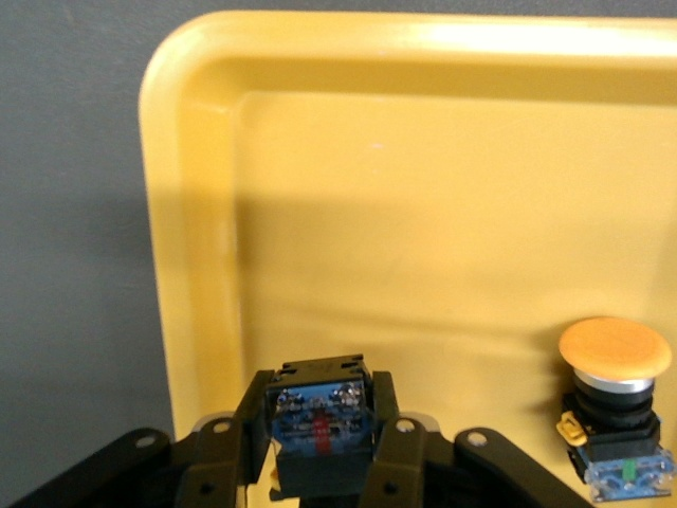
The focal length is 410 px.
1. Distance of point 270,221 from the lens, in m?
It's roughly 0.189 meters from the lens.
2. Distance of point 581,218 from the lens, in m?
It's roughly 0.174 meters from the lens.
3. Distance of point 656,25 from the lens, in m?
It's roughly 0.129 meters from the lens.
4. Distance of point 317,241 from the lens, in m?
It's roughly 0.189 meters from the lens.
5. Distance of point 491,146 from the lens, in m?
It's roughly 0.169 meters from the lens.
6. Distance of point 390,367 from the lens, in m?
It's roughly 0.205 meters from the lens.
